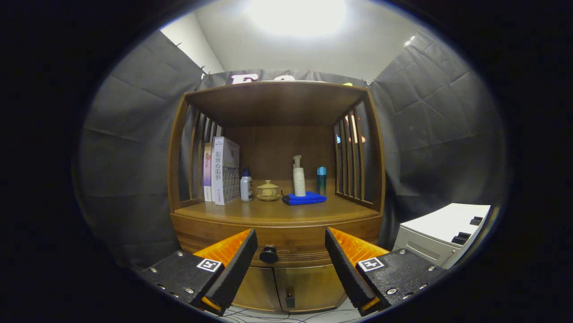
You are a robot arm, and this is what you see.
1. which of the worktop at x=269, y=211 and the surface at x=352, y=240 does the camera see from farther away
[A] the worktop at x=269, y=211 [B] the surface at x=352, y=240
[A]
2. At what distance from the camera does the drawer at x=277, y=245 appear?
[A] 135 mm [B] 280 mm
[B]
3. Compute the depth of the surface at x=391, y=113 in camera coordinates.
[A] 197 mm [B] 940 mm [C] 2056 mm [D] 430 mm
[B]
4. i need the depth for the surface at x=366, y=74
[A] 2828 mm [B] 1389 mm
[B]
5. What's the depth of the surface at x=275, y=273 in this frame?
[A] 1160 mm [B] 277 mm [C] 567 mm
[B]
